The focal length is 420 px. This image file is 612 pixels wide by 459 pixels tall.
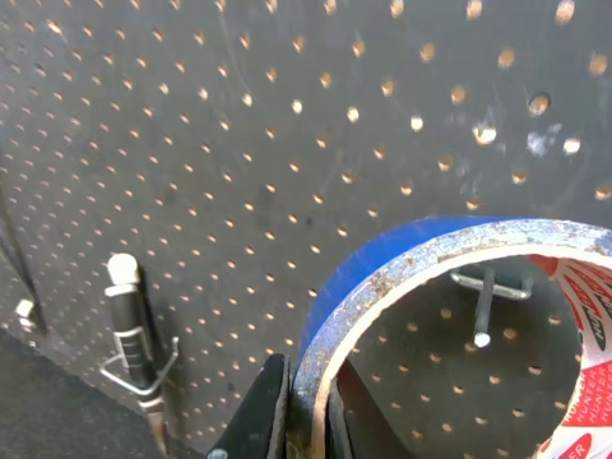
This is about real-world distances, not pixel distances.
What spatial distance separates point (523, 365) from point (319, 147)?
12.2 centimetres

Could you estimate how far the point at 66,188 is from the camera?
0.288m

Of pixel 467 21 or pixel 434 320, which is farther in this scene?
pixel 434 320

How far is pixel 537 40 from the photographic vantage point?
0.127 metres

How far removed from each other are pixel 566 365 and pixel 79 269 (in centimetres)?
32.2

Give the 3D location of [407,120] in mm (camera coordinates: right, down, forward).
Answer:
(38, -40, 155)

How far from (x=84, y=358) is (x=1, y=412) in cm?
10.0

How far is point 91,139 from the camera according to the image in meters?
0.253

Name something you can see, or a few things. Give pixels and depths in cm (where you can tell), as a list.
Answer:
- metal peg hook [485,304]
- tape roll [409,272]: 7.6 cm

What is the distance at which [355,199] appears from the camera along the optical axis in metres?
0.178

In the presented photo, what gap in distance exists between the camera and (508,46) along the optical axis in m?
0.131

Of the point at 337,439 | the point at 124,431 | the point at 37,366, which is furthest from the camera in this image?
the point at 37,366

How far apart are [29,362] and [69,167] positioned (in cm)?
28.0

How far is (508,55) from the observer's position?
0.435 feet

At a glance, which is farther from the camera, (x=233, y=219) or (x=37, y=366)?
(x=37, y=366)

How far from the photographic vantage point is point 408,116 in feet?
0.506

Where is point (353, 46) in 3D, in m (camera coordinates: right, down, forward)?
(0.018, -0.067, 0.154)

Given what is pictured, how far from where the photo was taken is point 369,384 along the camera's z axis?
21.3cm
